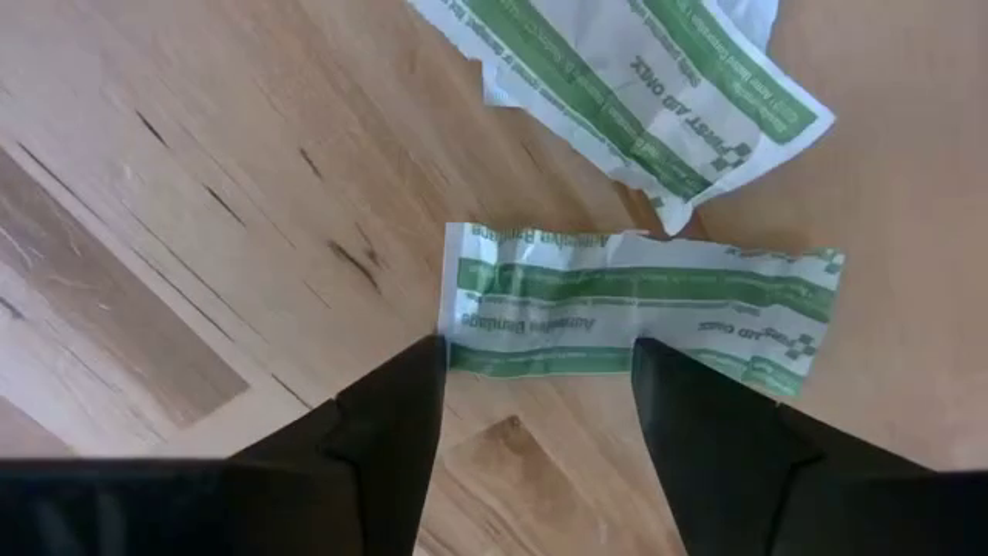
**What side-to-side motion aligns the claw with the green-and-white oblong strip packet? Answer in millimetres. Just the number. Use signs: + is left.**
-21

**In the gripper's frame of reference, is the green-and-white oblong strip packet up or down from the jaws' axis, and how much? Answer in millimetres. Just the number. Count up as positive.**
13

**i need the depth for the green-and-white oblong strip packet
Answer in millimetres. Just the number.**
109

